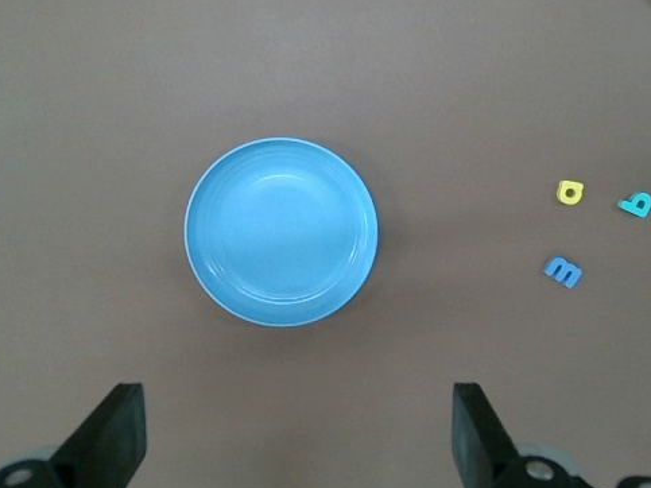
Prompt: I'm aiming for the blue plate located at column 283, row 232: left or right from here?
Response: left

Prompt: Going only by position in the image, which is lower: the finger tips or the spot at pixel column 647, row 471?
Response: the spot at pixel column 647, row 471

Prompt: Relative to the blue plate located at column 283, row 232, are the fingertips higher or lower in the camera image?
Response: lower

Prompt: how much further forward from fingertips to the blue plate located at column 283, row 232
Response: approx. 391 mm

